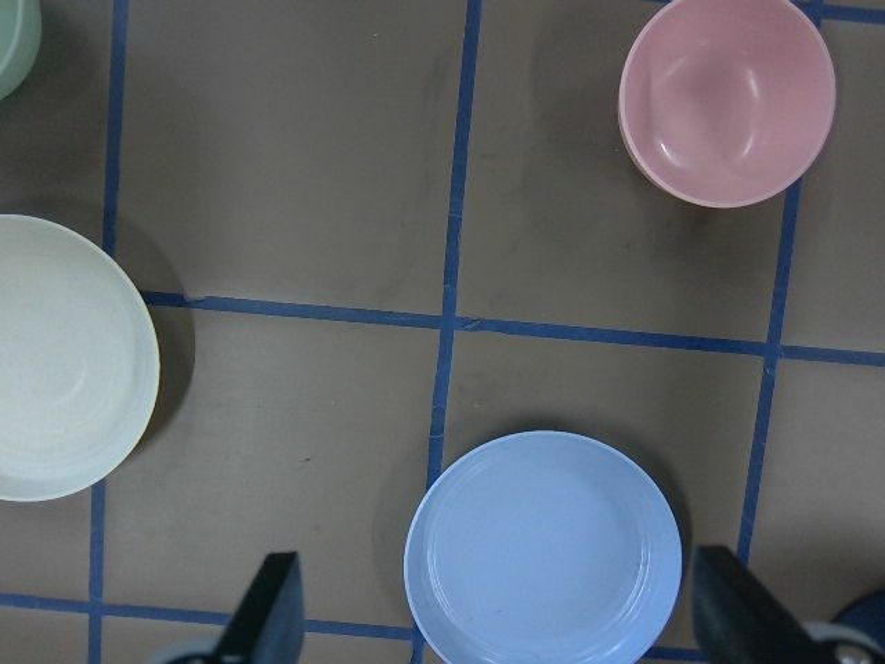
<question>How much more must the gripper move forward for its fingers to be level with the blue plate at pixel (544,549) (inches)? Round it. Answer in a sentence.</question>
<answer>To be level with the blue plate at pixel (544,549), the gripper must still advance 12 inches.</answer>
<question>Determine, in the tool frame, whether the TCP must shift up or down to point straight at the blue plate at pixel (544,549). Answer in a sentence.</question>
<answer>For pointing at the blue plate at pixel (544,549), the required vertical shift in the tool frame is down.</answer>
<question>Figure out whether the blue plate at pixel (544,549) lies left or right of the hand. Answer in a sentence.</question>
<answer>Aligning the TCP with the blue plate at pixel (544,549) requires a shift to the right.</answer>
